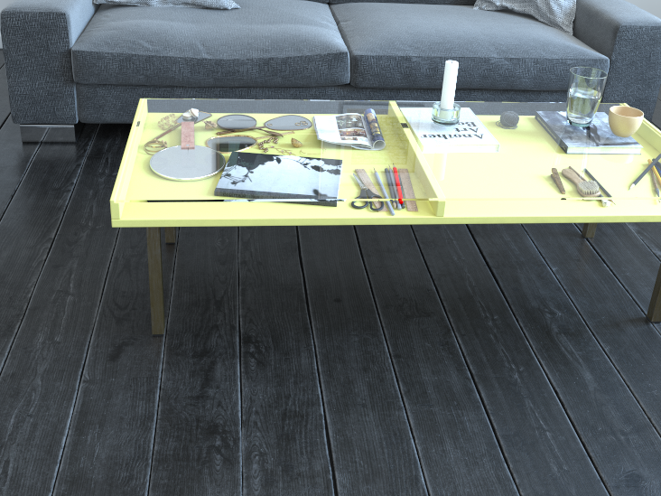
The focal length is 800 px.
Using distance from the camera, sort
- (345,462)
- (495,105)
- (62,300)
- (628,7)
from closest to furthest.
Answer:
1. (345,462)
2. (62,300)
3. (628,7)
4. (495,105)

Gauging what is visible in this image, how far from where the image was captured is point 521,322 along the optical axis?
203cm

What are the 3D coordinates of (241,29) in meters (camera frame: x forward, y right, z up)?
(2.86, -0.33, 0.80)

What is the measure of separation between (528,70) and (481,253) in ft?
2.83

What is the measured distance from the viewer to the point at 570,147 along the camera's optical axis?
445 inches

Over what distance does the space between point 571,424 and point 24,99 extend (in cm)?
204

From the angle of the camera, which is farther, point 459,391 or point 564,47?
point 564,47

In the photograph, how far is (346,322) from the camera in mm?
1991

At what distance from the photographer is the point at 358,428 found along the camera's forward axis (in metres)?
1.68

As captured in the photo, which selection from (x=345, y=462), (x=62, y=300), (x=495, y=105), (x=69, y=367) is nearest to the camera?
(x=345, y=462)

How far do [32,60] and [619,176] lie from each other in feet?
31.8

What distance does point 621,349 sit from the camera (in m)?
1.96

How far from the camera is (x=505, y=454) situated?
164cm

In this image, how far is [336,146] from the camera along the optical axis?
11.8 meters

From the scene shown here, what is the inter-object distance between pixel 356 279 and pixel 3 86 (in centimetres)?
198

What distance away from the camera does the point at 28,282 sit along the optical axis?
2068 millimetres

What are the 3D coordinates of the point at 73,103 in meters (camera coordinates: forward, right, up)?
(2.73, -0.89, 0.50)

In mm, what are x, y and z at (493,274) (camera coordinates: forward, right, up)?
(2228, 454, -71)

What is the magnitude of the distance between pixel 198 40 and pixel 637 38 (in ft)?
5.21

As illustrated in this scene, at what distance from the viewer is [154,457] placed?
158 centimetres

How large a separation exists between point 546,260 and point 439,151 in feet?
31.3

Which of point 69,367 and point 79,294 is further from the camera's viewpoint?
point 79,294

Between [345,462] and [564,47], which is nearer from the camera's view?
[345,462]
